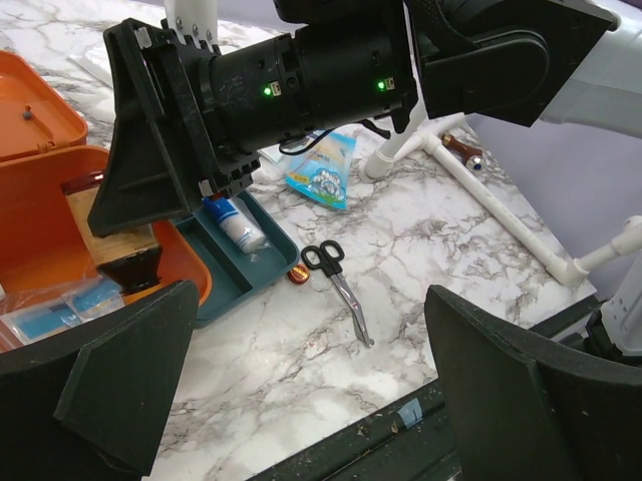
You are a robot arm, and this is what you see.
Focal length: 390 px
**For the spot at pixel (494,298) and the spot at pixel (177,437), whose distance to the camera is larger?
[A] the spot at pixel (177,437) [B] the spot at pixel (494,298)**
[B] the spot at pixel (494,298)

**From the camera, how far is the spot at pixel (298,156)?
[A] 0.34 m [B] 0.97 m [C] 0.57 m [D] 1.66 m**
[C] 0.57 m

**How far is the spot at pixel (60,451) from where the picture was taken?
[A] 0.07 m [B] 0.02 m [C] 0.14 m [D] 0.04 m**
[A] 0.07 m

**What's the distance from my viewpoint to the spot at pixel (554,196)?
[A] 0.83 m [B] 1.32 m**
[A] 0.83 m

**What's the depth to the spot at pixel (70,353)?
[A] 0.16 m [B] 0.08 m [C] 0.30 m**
[B] 0.08 m

